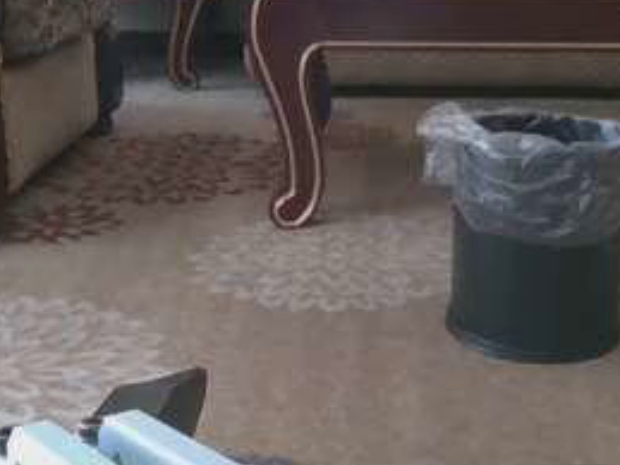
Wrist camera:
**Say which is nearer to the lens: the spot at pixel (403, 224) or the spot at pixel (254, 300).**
spot at pixel (254, 300)

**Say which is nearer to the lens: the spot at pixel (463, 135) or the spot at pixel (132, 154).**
spot at pixel (463, 135)

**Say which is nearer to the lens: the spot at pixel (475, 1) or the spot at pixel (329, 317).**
spot at pixel (329, 317)

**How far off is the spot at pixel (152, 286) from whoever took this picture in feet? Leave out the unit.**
4.5

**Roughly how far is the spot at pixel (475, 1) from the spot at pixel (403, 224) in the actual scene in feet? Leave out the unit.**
1.3

